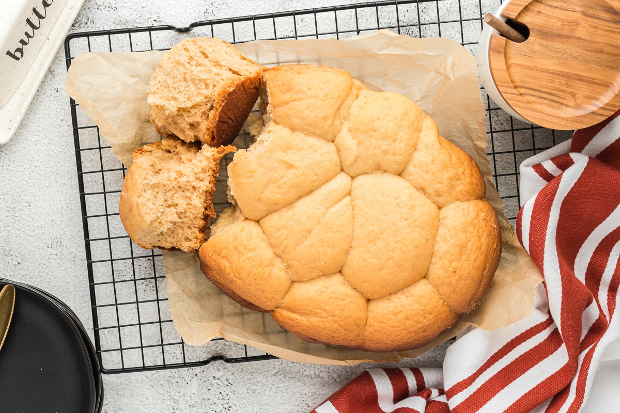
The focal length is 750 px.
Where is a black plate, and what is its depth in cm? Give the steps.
Pixel: (83, 335)
Edge pixels: (1, 279), (100, 410)
Size in the image = sqrt((100 - 1)^2 + (410 - 279)^2) = 164 px
Real size: about 13.9 cm
Distance = focal length * real size / size in the image = 750 * 13.9 / 164 = 63.6 cm
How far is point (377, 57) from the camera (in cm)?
61.5
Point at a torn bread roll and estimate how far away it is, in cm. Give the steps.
Pixel: (203, 92)
Edge pixels: (151, 121), (254, 62)
Size in the image = sqrt((254 - 151)^2 + (121 - 62)^2) = 119 px
Real size: about 9.1 cm
Distance = focal length * real size / size in the image = 750 * 9.1 / 119 = 57.4 cm
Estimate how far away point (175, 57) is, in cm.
57.3
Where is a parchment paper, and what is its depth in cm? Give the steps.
Pixel: (377, 71)
Edge pixels: (68, 93), (500, 201)
Size in the image = sqrt((500 - 68)^2 + (201 - 93)^2) = 445 px
Real size: about 36.6 cm
Distance = focal length * real size / size in the image = 750 * 36.6 / 445 = 61.7 cm
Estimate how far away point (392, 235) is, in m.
0.557
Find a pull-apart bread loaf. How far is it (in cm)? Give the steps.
Pixel: (352, 216)
Edge pixels: (260, 134), (461, 313)
Size in the image = sqrt((461 - 260)^2 + (313 - 134)^2) = 269 px
Real size: about 20.2 cm
Distance = focal length * real size / size in the image = 750 * 20.2 / 269 = 56.3 cm
